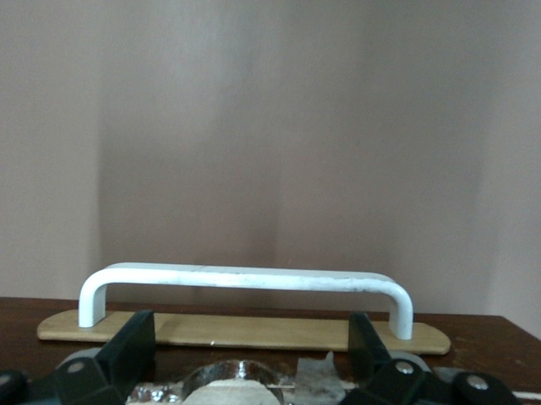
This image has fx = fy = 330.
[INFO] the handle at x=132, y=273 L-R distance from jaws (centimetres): left by 6.2
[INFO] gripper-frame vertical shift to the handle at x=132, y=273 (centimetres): up by 2.7
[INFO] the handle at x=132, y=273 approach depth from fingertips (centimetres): 0.6
